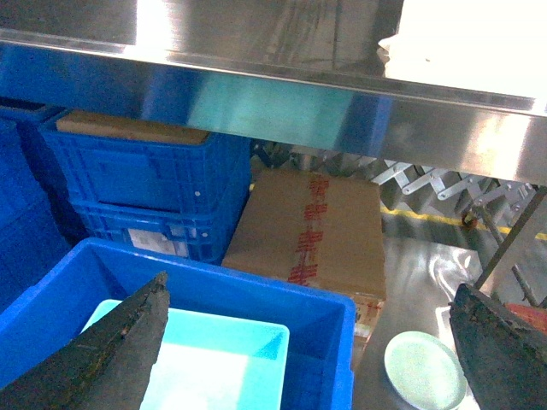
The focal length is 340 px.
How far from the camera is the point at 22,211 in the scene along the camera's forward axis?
2.212ft

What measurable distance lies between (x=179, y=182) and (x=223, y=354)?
32.6 centimetres

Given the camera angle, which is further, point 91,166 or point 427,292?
point 427,292

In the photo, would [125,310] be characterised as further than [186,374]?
No

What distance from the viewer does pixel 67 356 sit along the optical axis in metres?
0.07

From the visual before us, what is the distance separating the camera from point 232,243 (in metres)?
0.84

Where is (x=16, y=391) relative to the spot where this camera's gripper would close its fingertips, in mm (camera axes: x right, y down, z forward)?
(-56, 9, -40)

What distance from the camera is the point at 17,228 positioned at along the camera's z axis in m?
0.67

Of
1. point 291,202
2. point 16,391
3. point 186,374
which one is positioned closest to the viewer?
point 16,391

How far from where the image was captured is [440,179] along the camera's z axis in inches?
42.04

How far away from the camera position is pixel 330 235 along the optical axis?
34.69 inches

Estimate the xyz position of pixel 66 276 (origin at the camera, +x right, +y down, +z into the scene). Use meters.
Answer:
(-0.343, 0.104, 0.551)

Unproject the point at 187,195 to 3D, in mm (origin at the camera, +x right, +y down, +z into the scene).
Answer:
(-177, -33, 668)

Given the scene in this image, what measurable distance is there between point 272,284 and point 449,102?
0.35 meters

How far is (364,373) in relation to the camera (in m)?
0.79

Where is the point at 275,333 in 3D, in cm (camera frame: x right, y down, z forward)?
(-0.5, 19.8, 55.5)

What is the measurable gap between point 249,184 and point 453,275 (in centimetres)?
67.3

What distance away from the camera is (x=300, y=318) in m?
0.56

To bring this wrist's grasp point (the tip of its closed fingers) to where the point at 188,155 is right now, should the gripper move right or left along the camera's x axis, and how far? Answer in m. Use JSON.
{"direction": "left", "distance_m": 0.169}

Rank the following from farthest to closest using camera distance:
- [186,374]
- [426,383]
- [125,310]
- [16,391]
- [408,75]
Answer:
[426,383] > [186,374] > [408,75] > [125,310] > [16,391]

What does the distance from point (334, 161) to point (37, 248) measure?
0.83m

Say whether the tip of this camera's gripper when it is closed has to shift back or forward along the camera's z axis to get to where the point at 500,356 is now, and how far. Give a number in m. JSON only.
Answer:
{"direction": "back", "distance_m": 0.022}

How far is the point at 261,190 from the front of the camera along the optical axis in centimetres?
100.0

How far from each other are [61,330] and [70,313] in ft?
0.09

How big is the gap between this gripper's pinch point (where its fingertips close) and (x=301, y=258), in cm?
72.0

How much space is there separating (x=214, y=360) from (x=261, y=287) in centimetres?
17.8

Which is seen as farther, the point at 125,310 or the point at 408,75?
the point at 408,75
